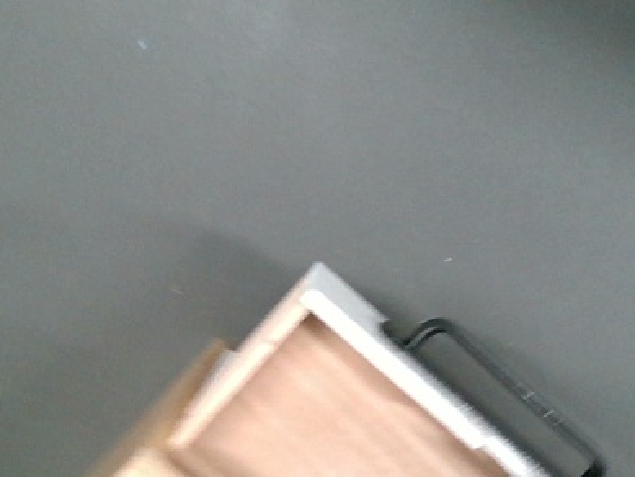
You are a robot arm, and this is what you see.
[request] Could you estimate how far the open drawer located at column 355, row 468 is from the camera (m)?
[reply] 0.446 m.
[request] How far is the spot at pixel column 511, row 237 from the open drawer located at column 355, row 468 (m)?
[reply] 0.234 m.
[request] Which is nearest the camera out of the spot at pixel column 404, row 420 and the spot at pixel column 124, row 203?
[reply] The spot at pixel column 404, row 420.
